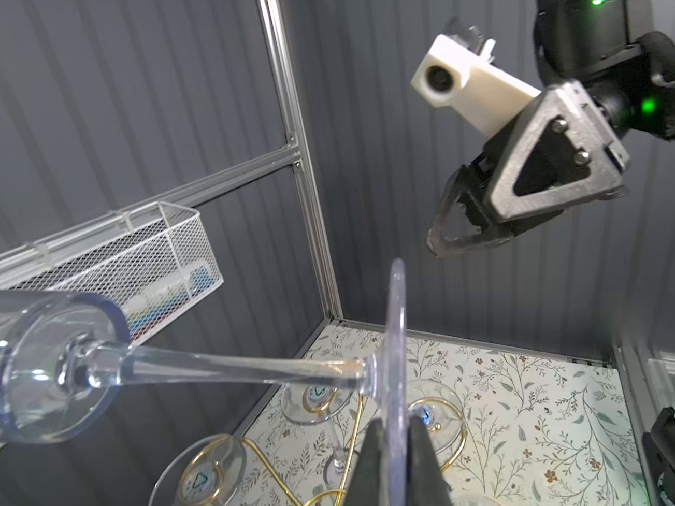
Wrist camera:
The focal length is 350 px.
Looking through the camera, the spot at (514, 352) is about 76 centimetres away.
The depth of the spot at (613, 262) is 63 centimetres.
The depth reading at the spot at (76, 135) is 51 centimetres.
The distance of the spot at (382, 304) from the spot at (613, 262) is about 57 centimetres.
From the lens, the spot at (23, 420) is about 11 centimetres away.
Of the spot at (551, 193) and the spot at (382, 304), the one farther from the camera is the spot at (382, 304).
